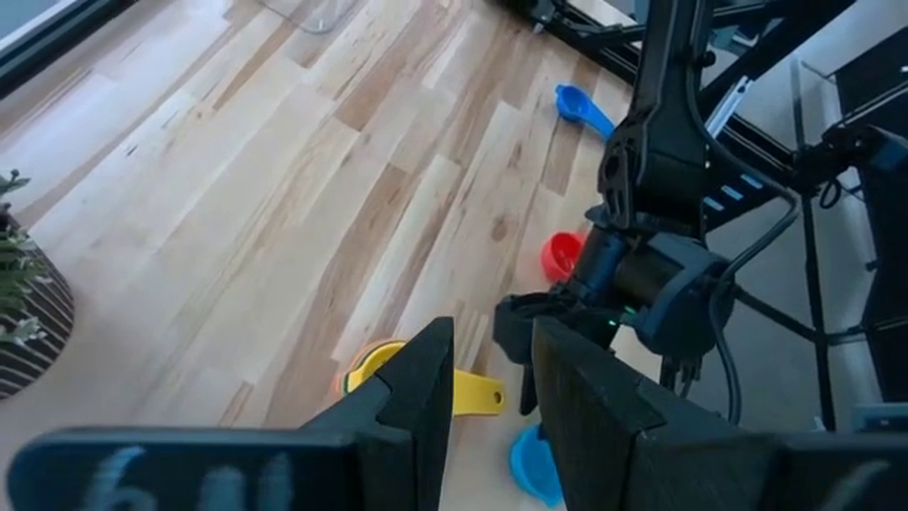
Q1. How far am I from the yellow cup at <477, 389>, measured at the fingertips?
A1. roughly 30.6 cm

